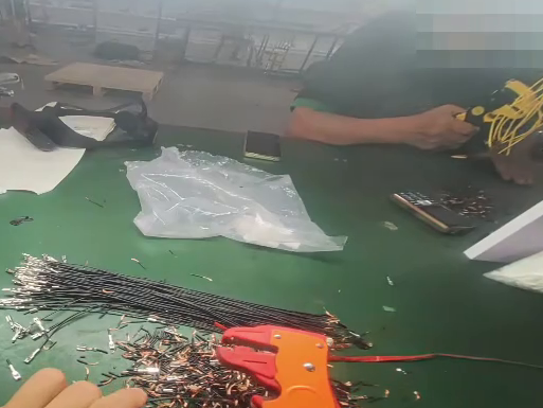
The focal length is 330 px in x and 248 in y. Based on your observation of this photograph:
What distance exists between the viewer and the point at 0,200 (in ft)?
1.229

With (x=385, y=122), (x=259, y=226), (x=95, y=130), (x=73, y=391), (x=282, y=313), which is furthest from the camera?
(x=385, y=122)

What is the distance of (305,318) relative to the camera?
34.1 centimetres

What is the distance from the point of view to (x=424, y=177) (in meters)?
0.867

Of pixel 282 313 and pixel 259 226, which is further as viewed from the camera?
pixel 259 226

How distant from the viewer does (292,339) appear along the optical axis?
0.225 m

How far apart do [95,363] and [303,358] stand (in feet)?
0.520

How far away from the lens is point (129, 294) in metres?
0.289

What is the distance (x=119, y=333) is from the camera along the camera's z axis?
0.252 metres

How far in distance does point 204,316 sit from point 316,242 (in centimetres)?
19.3

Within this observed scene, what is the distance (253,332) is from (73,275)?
0.623 ft

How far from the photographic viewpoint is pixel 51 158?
52.2 centimetres

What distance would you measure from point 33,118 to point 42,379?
0.582 metres

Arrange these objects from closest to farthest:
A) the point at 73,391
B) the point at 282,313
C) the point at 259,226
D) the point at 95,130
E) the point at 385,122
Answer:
the point at 73,391, the point at 282,313, the point at 259,226, the point at 95,130, the point at 385,122

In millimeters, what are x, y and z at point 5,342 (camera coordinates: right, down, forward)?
(-209, 147, 201)

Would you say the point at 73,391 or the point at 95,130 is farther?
the point at 95,130

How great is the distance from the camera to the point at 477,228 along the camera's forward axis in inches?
26.67

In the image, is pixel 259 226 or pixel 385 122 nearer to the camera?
pixel 259 226

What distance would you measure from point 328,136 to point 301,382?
800mm

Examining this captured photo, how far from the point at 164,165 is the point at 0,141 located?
0.352 m

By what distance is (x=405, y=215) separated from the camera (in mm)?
669

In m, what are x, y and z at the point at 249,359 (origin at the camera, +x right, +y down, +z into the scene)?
(-0.009, 0.130, 0.204)

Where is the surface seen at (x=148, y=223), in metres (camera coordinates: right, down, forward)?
(-0.142, 0.025, 0.394)
